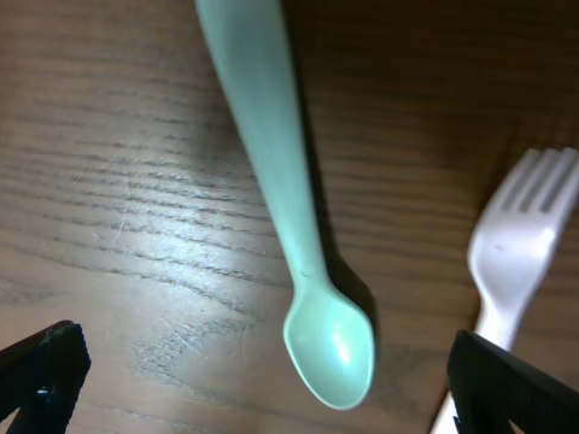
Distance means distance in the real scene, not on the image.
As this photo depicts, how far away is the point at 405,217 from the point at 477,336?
0.176 ft

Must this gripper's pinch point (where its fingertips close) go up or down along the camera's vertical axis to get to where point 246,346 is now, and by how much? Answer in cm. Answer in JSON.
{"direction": "down", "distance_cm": 2.0}

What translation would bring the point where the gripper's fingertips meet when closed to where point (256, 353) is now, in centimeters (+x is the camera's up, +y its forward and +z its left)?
(-2.3, 7.0, 0.7)

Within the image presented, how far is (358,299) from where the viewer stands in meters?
0.151

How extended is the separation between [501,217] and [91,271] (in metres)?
0.151

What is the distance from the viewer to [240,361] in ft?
0.546

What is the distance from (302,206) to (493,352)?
0.068 m

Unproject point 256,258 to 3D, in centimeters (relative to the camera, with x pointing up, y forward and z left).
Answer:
(-1.5, 14.5, 1.2)

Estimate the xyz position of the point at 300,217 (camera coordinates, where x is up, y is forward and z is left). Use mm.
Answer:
(0, 131, -4)

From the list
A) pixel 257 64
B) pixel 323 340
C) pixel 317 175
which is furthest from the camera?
pixel 323 340

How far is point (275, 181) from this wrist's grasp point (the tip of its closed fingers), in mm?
55

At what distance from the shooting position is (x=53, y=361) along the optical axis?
79mm

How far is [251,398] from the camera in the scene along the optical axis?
0.575 feet

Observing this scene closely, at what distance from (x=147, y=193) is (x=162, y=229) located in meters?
0.015

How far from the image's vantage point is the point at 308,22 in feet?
0.369

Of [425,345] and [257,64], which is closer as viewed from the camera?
[257,64]

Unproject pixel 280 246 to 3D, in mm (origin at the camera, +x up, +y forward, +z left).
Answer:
(-11, 143, 3)

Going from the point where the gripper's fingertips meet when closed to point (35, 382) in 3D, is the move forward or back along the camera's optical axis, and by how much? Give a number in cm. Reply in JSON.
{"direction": "back", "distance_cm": 2.1}

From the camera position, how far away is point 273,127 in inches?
4.63

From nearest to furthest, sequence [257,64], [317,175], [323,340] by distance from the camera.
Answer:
1. [257,64]
2. [317,175]
3. [323,340]

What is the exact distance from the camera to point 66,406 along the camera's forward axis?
8.5 cm

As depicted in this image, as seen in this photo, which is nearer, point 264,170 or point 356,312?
point 264,170

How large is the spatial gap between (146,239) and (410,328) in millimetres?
107

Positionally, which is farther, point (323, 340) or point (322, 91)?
point (323, 340)

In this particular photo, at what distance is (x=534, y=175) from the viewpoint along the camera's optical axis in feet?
0.424

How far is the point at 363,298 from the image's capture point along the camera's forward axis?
0.494 ft

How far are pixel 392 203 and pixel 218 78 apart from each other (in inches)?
2.74
